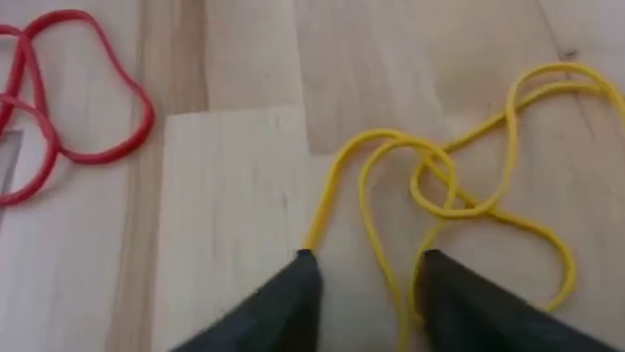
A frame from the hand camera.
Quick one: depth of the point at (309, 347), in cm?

8.4

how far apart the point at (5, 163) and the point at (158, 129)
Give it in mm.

46

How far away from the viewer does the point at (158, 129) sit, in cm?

13.3

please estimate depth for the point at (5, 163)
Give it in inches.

5.1

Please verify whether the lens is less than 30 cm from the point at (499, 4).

Yes.

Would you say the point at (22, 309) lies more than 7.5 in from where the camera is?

No.

